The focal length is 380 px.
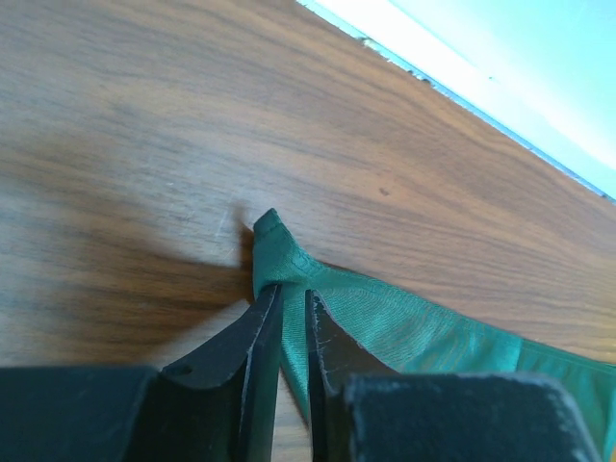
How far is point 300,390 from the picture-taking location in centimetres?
17.1

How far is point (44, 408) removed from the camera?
0.102 feet

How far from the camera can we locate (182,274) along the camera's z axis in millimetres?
139

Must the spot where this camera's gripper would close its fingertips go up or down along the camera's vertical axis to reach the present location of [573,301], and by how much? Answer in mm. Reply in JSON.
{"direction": "down", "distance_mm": 31}

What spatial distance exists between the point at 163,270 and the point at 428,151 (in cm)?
14.2

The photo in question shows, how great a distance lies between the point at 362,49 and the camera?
16.6 centimetres

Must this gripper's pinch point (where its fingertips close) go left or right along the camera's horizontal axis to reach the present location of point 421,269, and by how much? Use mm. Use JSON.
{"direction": "right", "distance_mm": 67}

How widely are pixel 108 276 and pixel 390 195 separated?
12.8cm

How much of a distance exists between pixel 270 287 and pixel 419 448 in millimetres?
117

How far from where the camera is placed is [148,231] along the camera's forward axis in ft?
0.431

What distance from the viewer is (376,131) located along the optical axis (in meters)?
0.177

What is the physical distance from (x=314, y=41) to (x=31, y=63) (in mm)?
99

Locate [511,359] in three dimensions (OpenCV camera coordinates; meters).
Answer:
(0.138, 0.087, 0.260)

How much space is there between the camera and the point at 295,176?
0.518 ft

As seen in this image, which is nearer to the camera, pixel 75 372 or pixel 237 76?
pixel 75 372

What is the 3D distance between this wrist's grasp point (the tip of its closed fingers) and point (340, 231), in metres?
0.042

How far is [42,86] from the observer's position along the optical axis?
0.110m

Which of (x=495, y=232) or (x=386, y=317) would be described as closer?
(x=386, y=317)

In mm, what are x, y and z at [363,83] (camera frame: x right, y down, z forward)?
(22, -68, 169)

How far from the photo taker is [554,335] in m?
0.299

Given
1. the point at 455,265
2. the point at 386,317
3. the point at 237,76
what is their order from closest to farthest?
the point at 237,76
the point at 386,317
the point at 455,265

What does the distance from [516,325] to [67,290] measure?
0.271 m

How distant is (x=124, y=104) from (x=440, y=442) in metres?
0.131

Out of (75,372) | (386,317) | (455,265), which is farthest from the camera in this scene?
(455,265)

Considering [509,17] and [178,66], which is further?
[509,17]

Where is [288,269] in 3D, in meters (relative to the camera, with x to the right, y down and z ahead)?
(-0.011, 0.014, 0.155)

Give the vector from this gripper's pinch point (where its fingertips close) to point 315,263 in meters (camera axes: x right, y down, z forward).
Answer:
(0.009, -0.012, 0.018)
